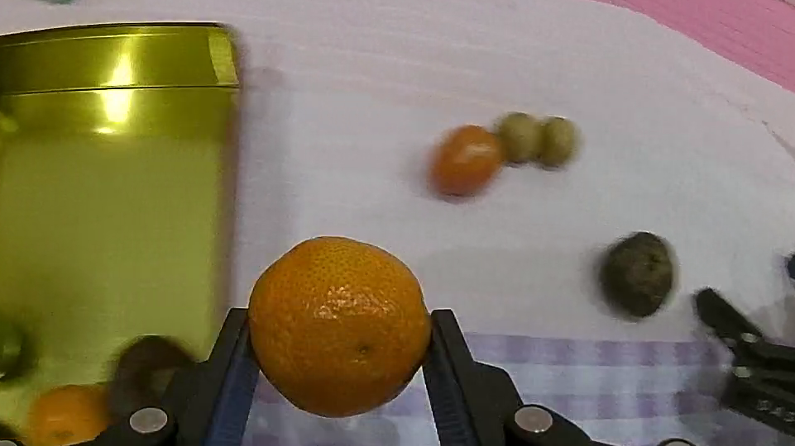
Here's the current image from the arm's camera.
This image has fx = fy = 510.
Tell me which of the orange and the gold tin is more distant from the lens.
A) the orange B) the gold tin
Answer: B) the gold tin
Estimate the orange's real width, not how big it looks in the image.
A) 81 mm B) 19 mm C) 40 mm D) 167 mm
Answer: C) 40 mm
